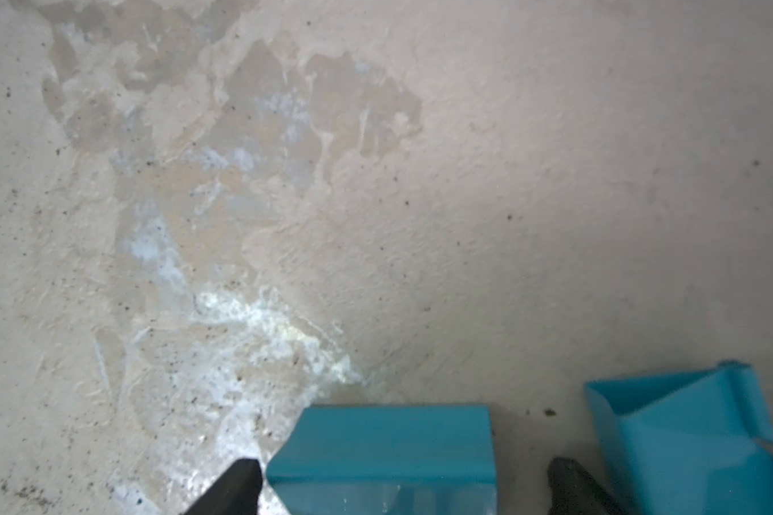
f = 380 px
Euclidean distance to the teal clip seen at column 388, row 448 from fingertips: 1.5 cm
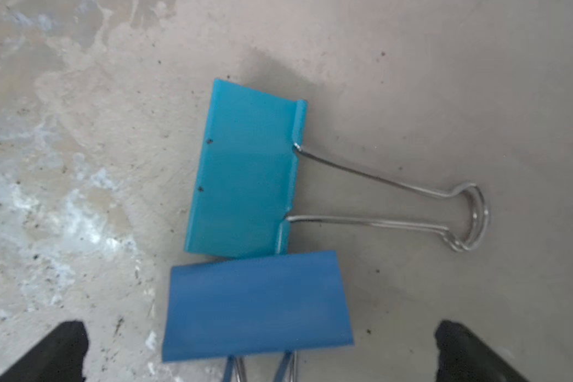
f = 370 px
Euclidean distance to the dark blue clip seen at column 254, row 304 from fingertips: 1.2 cm
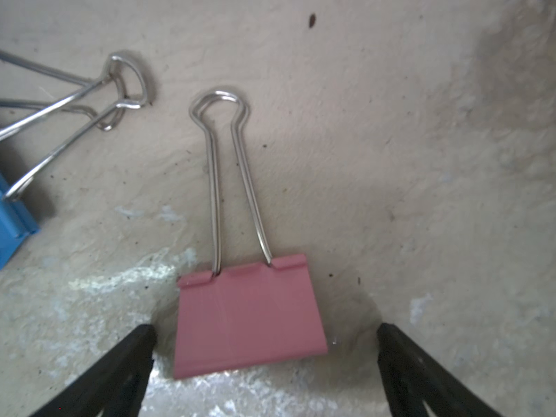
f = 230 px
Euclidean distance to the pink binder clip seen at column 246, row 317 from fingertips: 1.8 cm
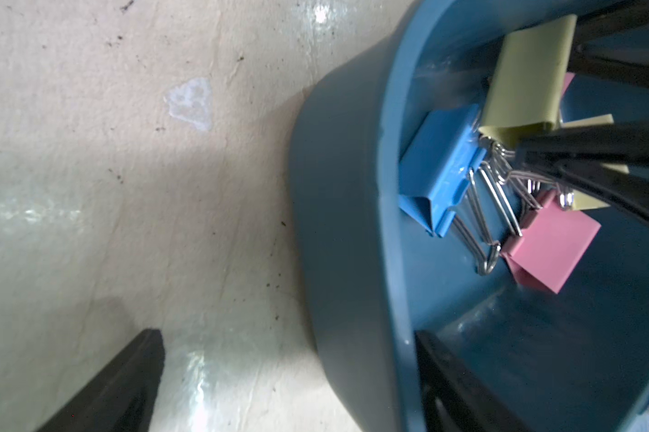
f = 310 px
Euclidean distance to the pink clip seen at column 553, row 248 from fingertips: 16.3 cm
